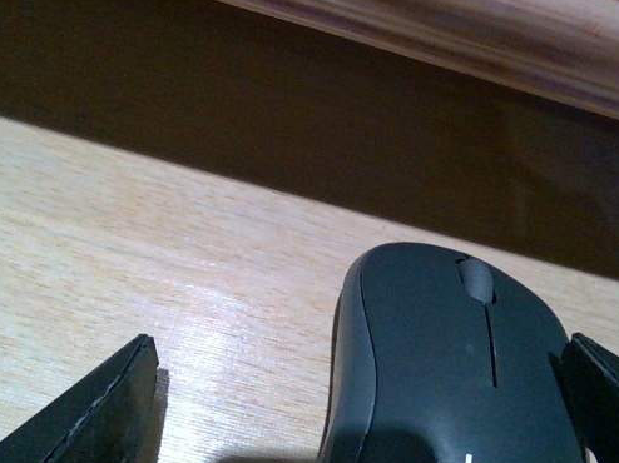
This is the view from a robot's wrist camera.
The point at column 95, row 182 is how far from the camera?
Approximately 14.0 cm.
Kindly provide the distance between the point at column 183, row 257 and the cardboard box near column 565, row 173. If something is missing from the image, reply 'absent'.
absent
Estimate depth: the mouse near column 452, row 401. If something is missing from the image, reply 'absent'.
Approximately 9.2 cm.
Has the point at column 254, row 209 got more than 6 cm of space between it and the camera?
Yep.
